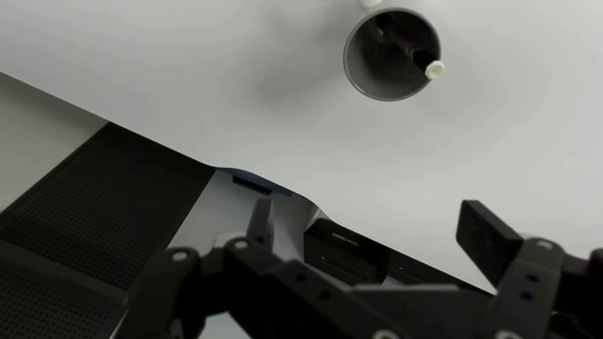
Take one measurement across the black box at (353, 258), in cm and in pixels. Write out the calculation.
True size ≈ 22.1 cm
Edge pixels: (304, 235), (386, 274)
Size in the image = √((386 − 304)² + (274 − 235)²) = 91 px
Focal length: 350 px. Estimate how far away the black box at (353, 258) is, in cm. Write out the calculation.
Depth = focal length × true size ÷ size in the image = 350 × 22.1 ÷ 91 = 85.0 cm
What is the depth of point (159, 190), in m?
0.88
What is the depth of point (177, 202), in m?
0.88
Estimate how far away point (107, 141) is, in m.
0.91
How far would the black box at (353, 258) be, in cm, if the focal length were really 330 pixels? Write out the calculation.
Depth = focal length × true size ÷ size in the image = 330 × 22.1 ÷ 91 = 80.1 cm
